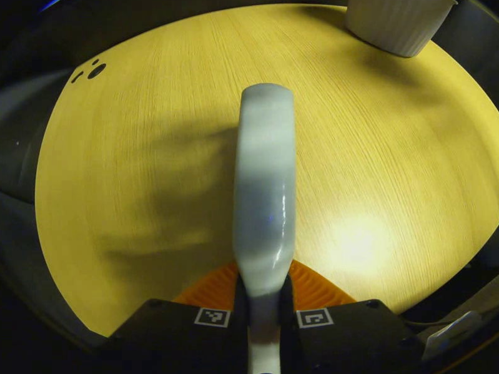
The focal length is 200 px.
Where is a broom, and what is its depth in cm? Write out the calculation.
Position in the image: (265, 184)
Endpoints: (233, 236), (295, 236)
Span in the image = 295 - 233 = 62 px
Real span: about 3.4 cm
Depth = focal length * real span / span in the image = 200 * 3.4 / 62 = 11.0 cm
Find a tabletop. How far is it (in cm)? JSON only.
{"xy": [143, 190], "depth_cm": 18.6}
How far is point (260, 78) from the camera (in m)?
0.221
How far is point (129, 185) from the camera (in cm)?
18.8
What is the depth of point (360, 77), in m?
0.224
